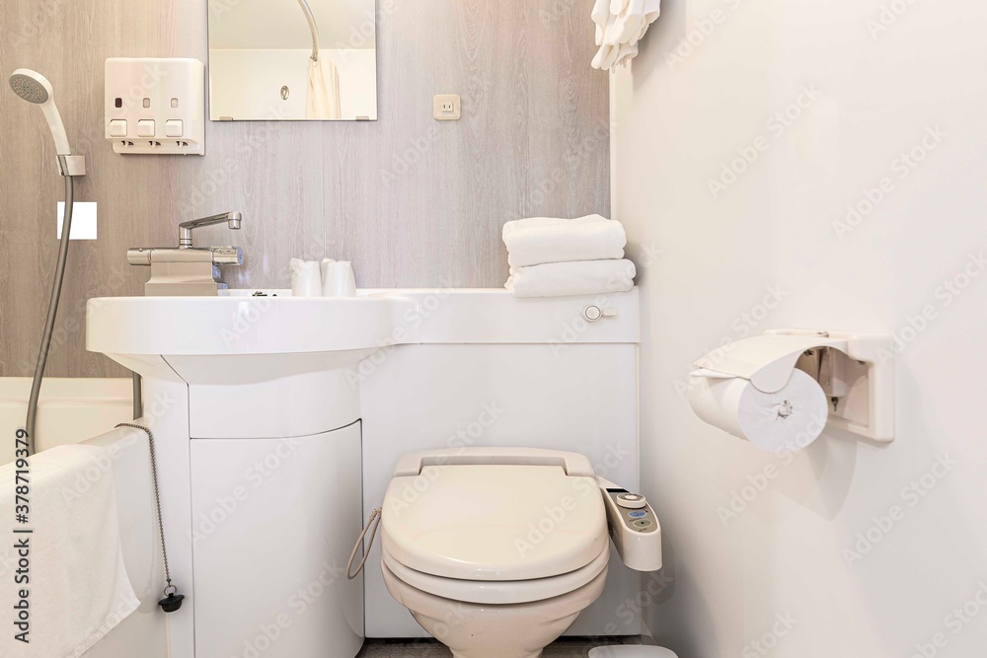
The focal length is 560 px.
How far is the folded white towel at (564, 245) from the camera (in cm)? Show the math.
Edges: (504, 245), (625, 234)
True size: about 26.8 cm
Size in the image = sqrt((625 - 504)^2 + (245 - 234)^2) = 121 px
Depth = focal length * true size / size in the image = 560 * 26.8 / 121 = 124.0 cm
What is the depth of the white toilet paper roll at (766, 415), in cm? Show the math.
Edges: (692, 408), (827, 403)
True size: about 13.2 cm
Size in the image = sqrt((827 - 692)^2 + (408 - 403)^2) = 135 px
Depth = focal length * true size / size in the image = 560 * 13.2 / 135 = 54.8 cm
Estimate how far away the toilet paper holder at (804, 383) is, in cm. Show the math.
Edges: (687, 390), (895, 390)
True size: about 20.3 cm
Size in the image = 895 - 687 = 208 px
Depth = focal length * true size / size in the image = 560 * 20.3 / 208 = 54.7 cm
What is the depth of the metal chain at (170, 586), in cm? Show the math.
Edges: (132, 422), (176, 601)
True size: about 35.2 cm
Size in the image = sqrt((176 - 132)^2 + (601 - 422)^2) = 184 px
Depth = focal length * true size / size in the image = 560 * 35.2 / 184 = 107.1 cm
